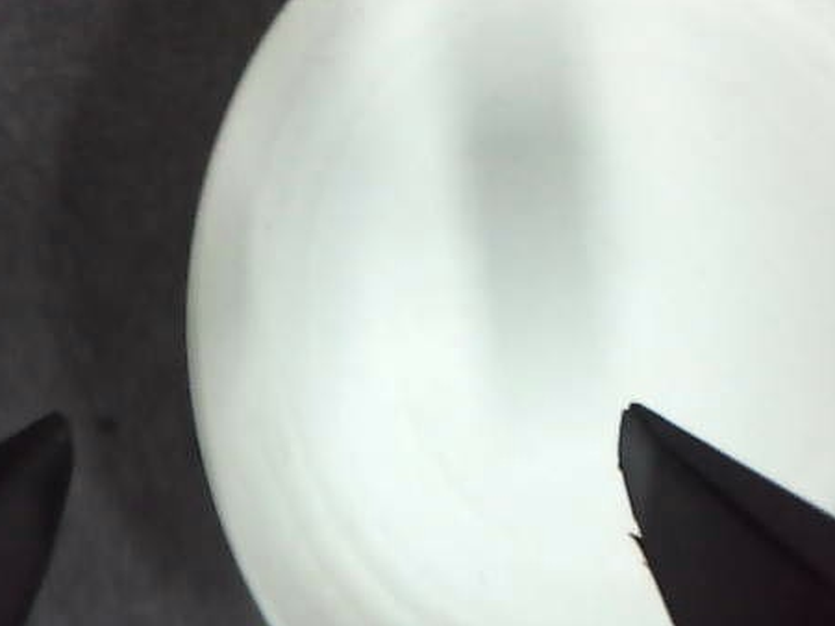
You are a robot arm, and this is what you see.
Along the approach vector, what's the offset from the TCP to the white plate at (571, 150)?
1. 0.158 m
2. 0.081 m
2
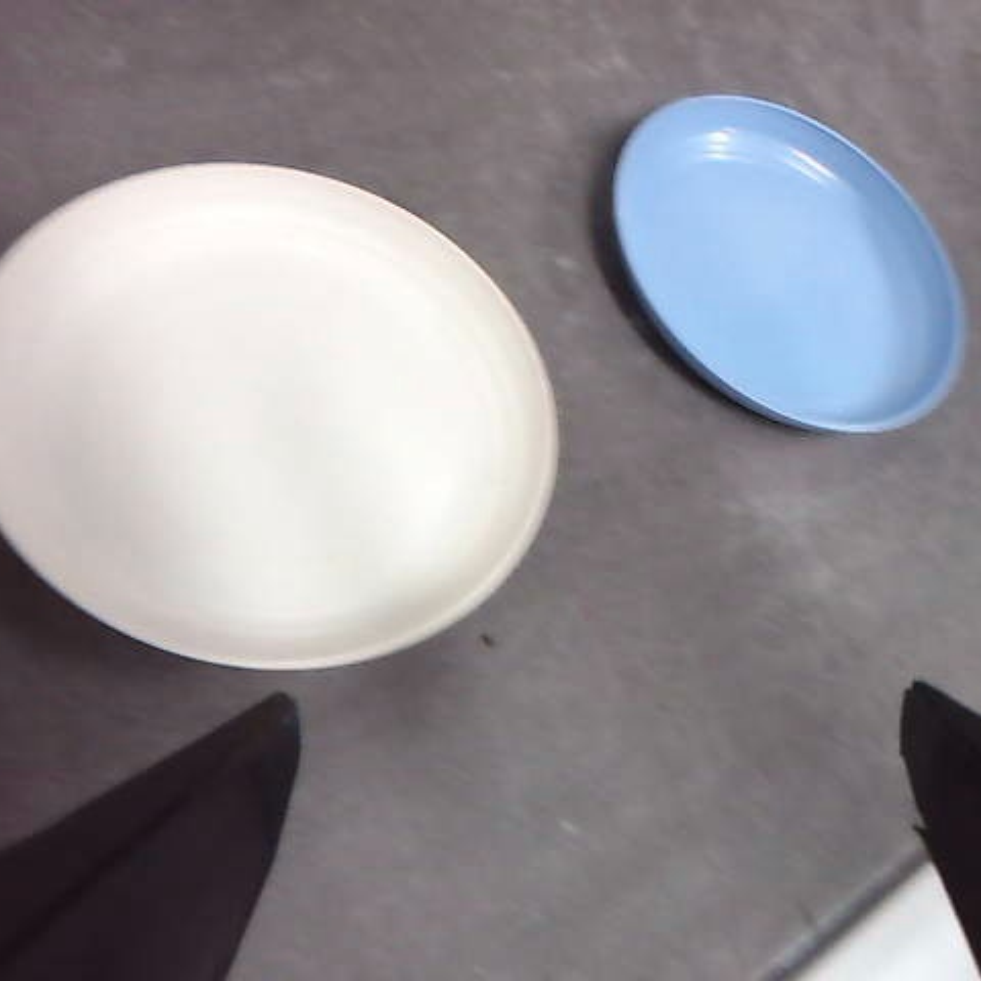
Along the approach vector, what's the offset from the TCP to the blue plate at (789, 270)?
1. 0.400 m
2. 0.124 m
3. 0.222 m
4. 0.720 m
1
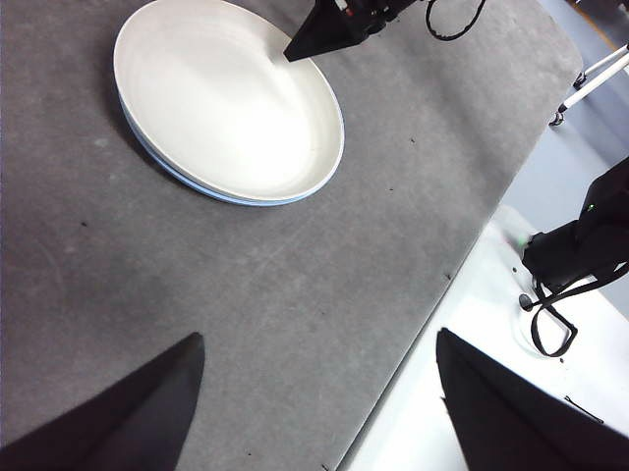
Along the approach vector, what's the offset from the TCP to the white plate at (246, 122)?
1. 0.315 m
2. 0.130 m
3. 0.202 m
1
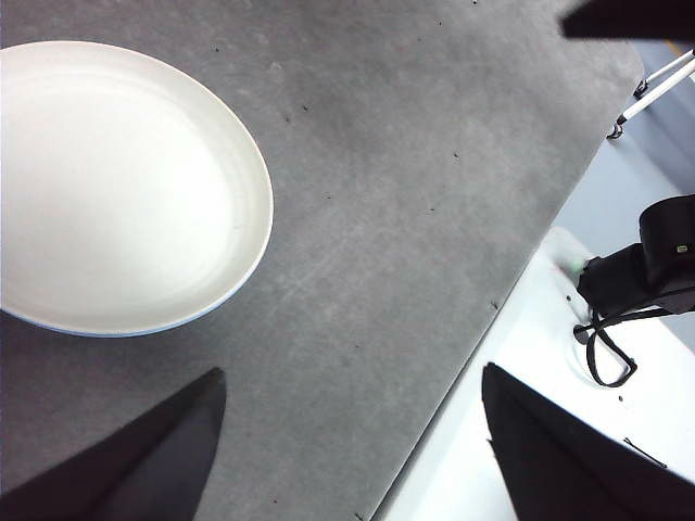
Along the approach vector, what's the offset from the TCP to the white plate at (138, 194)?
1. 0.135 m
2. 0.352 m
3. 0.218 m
3
